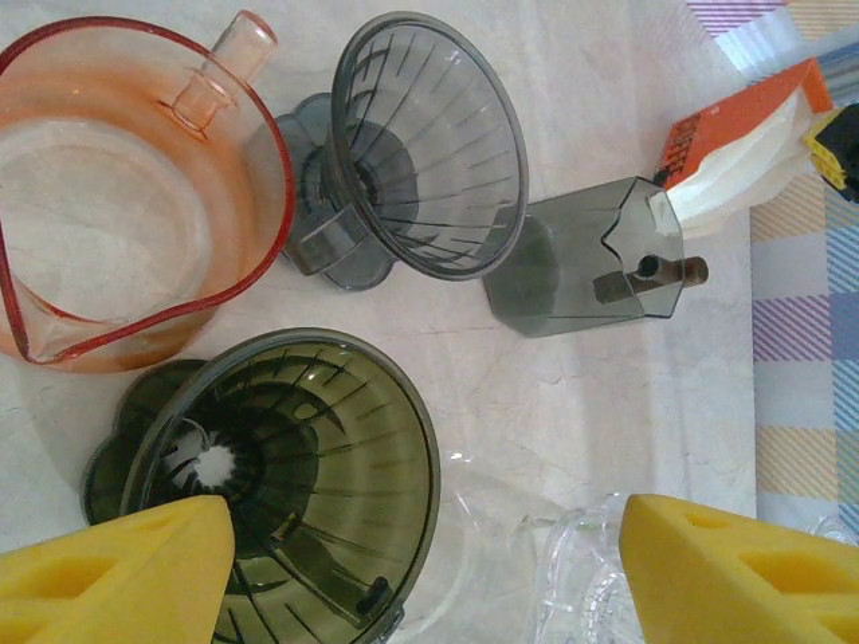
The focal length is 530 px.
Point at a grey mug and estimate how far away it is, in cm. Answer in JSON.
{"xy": [591, 255], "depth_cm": 28.1}
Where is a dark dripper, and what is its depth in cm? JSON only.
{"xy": [290, 456], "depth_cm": 21.7}
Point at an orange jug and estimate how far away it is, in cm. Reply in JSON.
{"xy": [121, 201], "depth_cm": 20.4}
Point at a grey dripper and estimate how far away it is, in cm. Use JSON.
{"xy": [430, 134], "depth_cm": 25.1}
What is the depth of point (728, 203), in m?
0.449
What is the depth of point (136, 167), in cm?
20.8
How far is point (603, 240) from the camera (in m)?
0.273
